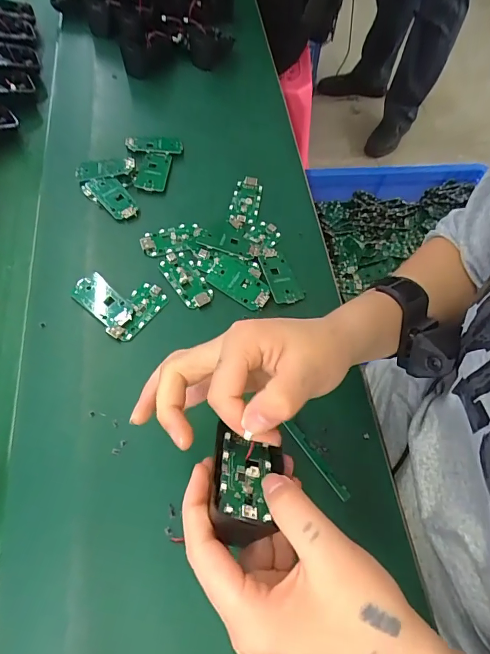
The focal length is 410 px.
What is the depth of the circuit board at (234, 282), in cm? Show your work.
Endpoints: (213, 263), (268, 300)
Real span ≈ 6.5 cm
Span in the image = √((268 − 213)² + (300 − 263)²) = 66 px
Distance from the camera = focal length × real span ÷ span in the image = 410 × 6.5 ÷ 66 = 40.4 cm
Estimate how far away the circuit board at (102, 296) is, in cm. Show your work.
Endpoints: (79, 280), (125, 323)
Real span ≈ 5.9 cm
Span in the image = √((125 − 79)² + (323 − 280)²) = 63 px
Distance from the camera = focal length × real span ÷ span in the image = 410 × 5.9 ÷ 63 = 38.4 cm
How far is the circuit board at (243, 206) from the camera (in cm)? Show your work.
Endpoints: (249, 176), (240, 229)
Real span ≈ 5.9 cm
Span in the image = √((249 − 240)² + (229 − 176)²) = 54 px
Distance from the camera = focal length × real span ÷ span in the image = 410 × 5.9 ÷ 54 = 44.8 cm
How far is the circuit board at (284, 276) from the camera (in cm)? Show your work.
Endpoints: (271, 255), (292, 304)
Real span ≈ 5.3 cm
Span in the image = √((292 − 271)² + (304 − 255)²) = 53 px
Distance from the camera = focal length × real span ÷ span in the image = 410 × 5.3 ÷ 53 = 41.0 cm
